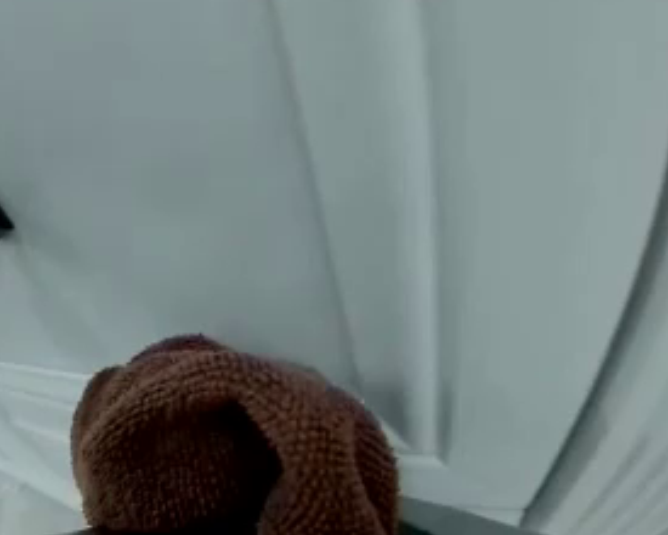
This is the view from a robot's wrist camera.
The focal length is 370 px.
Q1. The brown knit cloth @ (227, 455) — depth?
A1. 69 mm

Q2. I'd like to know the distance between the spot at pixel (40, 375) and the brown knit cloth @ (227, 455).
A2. 136 mm

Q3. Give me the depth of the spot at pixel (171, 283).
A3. 89 mm

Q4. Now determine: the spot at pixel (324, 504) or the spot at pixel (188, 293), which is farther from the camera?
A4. the spot at pixel (188, 293)

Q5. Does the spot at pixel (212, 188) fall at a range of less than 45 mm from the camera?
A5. no

